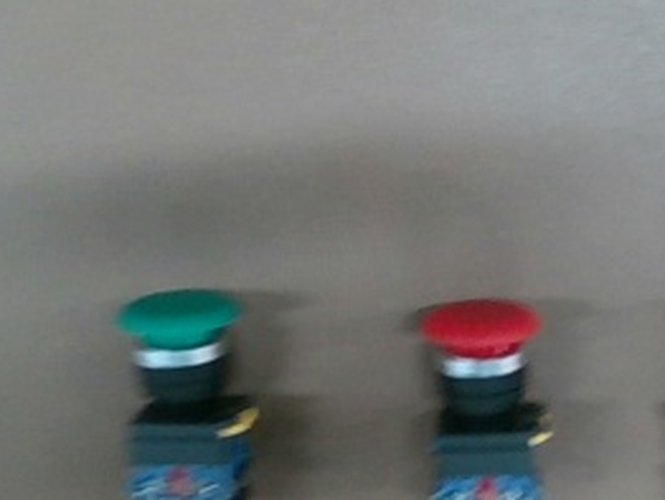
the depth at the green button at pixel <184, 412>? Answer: Close to 341 millimetres.
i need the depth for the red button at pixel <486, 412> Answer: Its depth is about 319 millimetres.
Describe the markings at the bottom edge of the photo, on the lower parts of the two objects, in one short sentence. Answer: They have a blue and whitish pattern with a reddish patch in the middle.
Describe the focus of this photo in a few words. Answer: Soft and blurry
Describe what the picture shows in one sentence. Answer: A green mushroom-head push button and a red one, each with a silver ring and a dark base, sit side by side on a plain greyish-brown surface.
